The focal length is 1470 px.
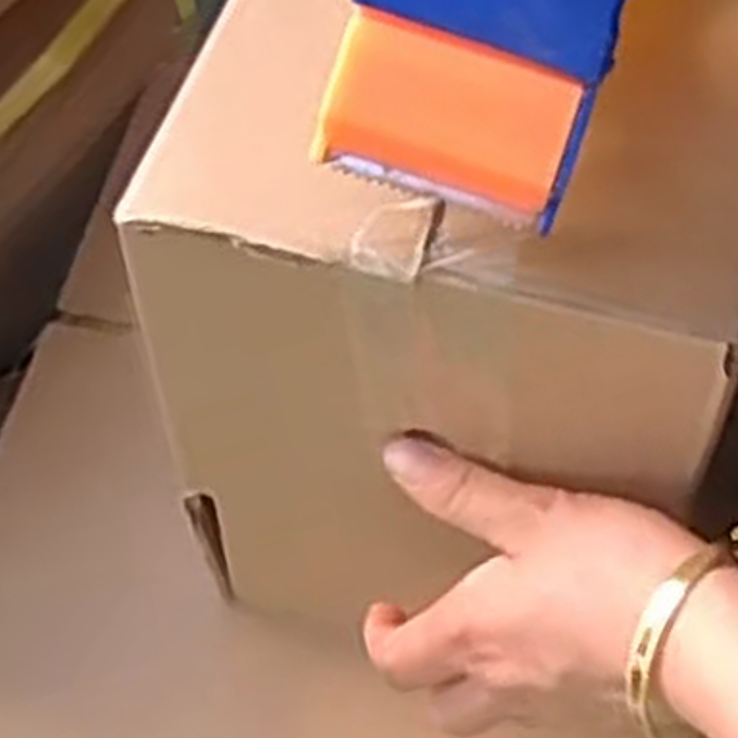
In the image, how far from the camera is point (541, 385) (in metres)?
0.419

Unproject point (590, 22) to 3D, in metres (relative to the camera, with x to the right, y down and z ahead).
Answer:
(0.049, -0.076, 0.315)

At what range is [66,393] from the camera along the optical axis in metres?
0.623

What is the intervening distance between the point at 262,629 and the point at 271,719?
0.033 metres

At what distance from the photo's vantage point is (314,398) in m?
0.568

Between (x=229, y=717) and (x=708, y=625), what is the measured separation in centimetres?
24.2

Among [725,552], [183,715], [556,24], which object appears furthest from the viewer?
[183,715]

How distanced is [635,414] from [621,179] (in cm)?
6.9

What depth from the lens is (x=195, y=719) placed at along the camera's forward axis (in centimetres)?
55.6

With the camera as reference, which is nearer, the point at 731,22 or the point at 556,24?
the point at 556,24

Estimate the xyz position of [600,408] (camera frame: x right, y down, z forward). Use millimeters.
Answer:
(65, 11, 413)

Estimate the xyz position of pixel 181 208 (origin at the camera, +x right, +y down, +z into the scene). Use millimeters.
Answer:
(-47, -40, 371)

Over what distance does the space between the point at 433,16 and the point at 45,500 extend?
33.9 centimetres

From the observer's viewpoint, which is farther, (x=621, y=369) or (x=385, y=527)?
(x=385, y=527)

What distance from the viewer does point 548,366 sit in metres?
0.416

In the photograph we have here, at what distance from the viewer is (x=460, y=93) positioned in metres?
0.324

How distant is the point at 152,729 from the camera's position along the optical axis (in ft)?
1.820

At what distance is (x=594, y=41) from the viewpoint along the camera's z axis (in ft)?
1.038

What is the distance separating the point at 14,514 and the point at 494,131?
33.8 centimetres

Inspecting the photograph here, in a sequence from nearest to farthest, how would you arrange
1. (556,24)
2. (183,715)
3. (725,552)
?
(556,24)
(725,552)
(183,715)

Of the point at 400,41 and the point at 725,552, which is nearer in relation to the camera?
the point at 400,41

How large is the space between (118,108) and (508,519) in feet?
1.214

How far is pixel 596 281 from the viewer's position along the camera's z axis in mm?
362
